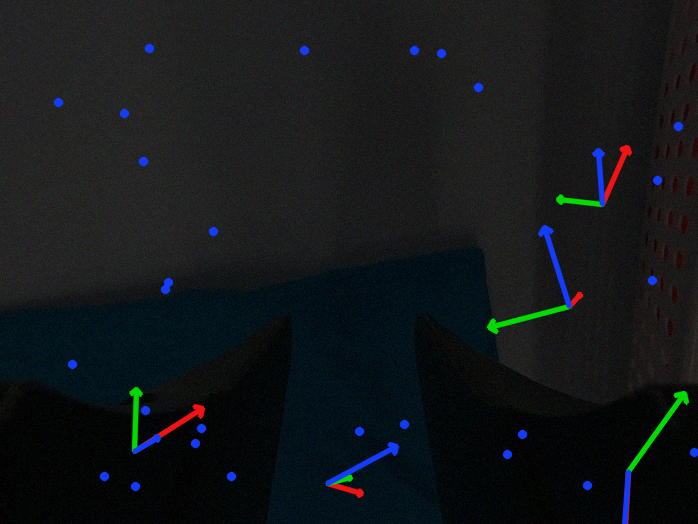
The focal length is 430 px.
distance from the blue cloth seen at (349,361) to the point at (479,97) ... 12.5 centimetres
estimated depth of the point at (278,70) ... 16.2 centimetres
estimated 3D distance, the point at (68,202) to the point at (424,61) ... 17.1 centimetres
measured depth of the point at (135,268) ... 19.7 centimetres
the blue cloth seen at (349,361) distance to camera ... 19.3 centimetres
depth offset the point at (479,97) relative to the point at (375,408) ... -4.4 centimetres
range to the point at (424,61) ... 15.3 centimetres
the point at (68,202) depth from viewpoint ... 19.2 centimetres
